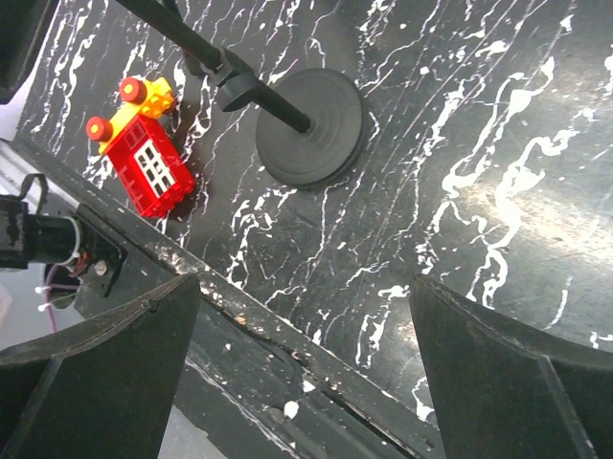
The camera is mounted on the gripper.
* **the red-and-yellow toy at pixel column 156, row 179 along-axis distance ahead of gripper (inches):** 10
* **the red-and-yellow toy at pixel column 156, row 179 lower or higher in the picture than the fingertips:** higher
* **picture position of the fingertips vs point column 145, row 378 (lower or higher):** higher
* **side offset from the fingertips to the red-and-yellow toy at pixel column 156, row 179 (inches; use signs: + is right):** -7
